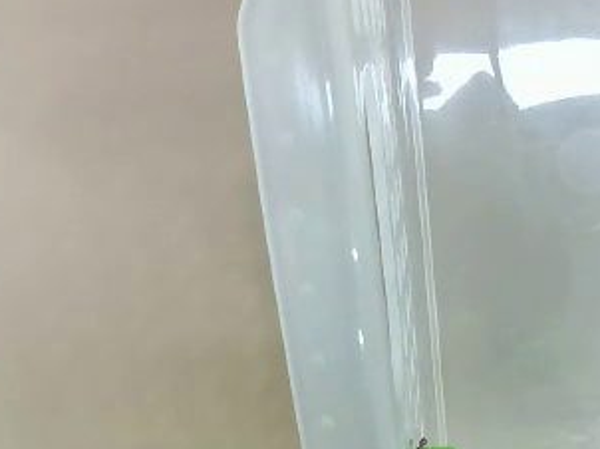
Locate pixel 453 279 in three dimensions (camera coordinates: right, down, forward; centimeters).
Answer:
(4.2, 1.5, 19.5)

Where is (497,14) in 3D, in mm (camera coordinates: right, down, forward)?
(49, -54, 174)

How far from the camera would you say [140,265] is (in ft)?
0.67

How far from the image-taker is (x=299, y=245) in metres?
0.09

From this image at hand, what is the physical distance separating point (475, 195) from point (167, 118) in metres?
0.09

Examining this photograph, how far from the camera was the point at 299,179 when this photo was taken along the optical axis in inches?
3.35

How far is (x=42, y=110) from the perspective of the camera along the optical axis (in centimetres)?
19.8

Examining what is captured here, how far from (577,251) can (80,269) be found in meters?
0.14

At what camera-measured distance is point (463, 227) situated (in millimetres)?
191

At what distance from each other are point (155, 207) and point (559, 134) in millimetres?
111

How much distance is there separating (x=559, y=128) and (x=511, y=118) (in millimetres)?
13

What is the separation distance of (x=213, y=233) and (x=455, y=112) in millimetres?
73

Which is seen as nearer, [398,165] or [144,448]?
[398,165]

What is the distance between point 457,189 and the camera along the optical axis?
188mm

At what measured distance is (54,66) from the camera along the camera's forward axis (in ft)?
0.64

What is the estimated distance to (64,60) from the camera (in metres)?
0.19

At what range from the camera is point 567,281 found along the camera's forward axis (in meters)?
0.19

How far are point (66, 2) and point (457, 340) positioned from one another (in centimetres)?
14.6

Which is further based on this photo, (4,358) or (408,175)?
(4,358)

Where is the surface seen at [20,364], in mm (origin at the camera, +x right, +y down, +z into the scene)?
(-93, 45, 223)

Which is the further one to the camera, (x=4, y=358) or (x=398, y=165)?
(x=4, y=358)
